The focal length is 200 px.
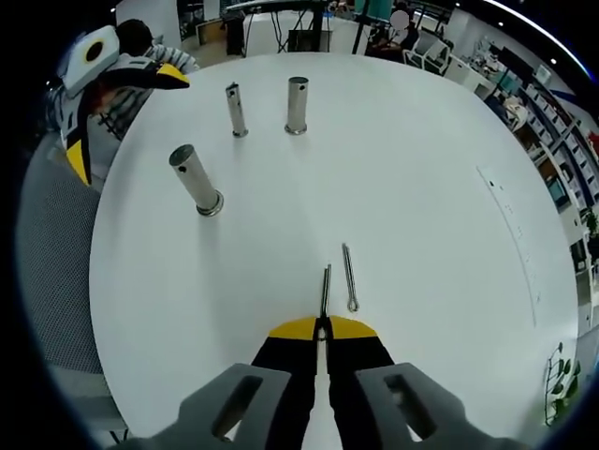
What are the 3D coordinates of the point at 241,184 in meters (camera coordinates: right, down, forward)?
(-0.064, -0.042, 0.172)

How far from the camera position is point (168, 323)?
11.6 cm

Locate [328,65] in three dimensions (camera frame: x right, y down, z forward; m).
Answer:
(0.036, -0.353, 0.317)

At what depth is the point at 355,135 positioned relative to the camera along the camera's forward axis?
214 mm

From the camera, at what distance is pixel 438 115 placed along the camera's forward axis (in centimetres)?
28.0

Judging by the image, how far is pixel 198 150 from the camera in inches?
7.40

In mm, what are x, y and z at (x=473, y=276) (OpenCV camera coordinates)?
(171, 50, 154)

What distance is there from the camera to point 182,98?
9.53 inches

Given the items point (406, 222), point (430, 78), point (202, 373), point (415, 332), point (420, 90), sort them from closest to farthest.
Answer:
point (202, 373), point (415, 332), point (406, 222), point (420, 90), point (430, 78)

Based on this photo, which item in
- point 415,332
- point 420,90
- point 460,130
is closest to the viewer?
point 415,332

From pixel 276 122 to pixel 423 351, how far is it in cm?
28.3

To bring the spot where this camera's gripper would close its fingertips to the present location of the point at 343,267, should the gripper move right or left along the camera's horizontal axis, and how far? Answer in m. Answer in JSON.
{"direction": "right", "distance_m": 0.020}

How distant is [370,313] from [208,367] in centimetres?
13.2

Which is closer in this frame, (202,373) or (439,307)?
(202,373)

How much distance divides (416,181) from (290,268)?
162 millimetres

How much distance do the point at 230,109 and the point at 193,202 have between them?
10.1cm

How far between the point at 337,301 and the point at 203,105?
1.050 feet

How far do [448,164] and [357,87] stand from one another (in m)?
0.202

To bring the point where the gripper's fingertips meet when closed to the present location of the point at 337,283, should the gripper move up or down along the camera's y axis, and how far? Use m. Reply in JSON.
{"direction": "up", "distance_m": 0.021}

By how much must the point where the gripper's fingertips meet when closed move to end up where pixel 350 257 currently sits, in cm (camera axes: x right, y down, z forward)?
(2.7, -4.0, 2.8)

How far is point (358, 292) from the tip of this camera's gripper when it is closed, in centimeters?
3.9

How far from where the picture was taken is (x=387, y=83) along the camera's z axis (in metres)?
0.306

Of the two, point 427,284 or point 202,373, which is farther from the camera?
point 427,284

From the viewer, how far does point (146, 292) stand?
4.82 inches

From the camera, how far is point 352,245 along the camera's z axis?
15.7 cm

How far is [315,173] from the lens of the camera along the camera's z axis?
0.184 metres

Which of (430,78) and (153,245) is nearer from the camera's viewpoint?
(153,245)
